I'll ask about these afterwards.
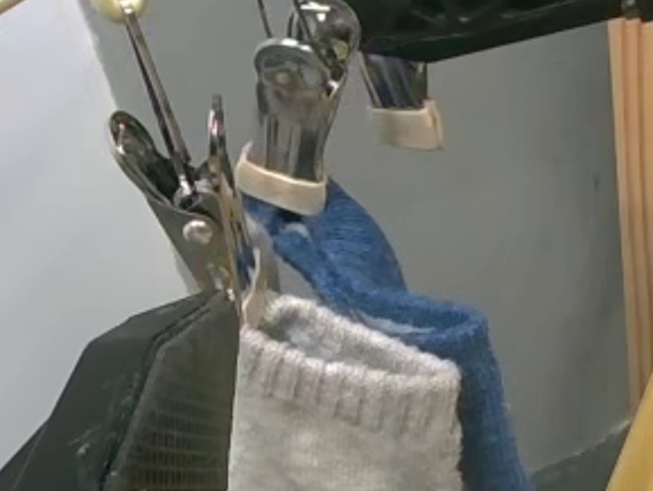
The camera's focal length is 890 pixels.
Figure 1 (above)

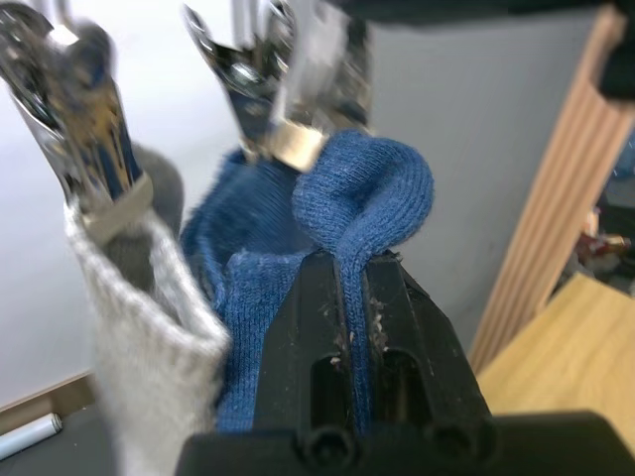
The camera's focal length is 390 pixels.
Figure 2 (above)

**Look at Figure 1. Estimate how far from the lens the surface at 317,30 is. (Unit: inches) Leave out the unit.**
6.7

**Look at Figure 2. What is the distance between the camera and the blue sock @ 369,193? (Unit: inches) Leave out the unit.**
4.0

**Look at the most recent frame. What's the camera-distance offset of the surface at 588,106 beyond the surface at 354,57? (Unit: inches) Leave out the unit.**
6.3

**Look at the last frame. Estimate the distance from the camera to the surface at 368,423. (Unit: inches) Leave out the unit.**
2.7

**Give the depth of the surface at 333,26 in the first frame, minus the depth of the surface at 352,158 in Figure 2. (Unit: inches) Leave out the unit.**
2.7

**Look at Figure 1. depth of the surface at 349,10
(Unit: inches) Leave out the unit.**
6.8

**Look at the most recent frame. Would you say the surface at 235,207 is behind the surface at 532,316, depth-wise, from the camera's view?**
Nope

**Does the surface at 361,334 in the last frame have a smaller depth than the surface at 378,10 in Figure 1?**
Yep

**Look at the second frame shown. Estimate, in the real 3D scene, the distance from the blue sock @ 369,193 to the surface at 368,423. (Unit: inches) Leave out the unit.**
2.2

